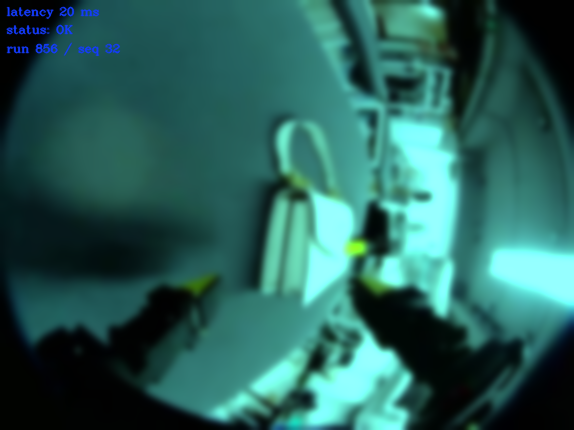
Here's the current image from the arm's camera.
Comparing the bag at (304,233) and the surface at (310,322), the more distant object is the surface at (310,322).
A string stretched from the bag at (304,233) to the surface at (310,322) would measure 40 centimeters.
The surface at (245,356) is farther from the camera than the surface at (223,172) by 8 centimeters.
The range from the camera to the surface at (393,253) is 38 centimeters.
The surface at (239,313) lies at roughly 21 centimeters from the camera.
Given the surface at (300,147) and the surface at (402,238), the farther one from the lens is the surface at (402,238).
